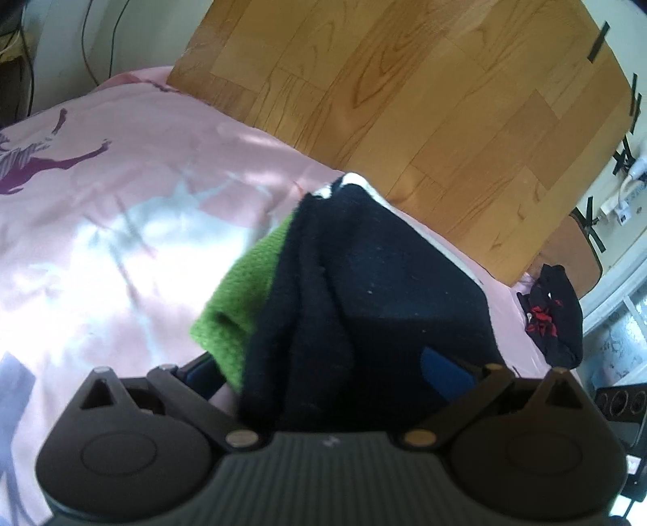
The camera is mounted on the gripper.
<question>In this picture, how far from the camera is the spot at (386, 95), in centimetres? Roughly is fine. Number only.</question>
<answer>38</answer>
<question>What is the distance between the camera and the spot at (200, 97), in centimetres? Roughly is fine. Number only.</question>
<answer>35</answer>
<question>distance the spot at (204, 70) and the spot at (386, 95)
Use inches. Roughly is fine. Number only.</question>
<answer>11</answer>
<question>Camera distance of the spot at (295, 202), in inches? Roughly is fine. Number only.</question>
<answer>12</answer>
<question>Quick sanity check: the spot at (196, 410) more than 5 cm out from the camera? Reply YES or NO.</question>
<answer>YES</answer>
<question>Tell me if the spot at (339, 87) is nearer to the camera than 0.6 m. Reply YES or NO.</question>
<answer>YES</answer>
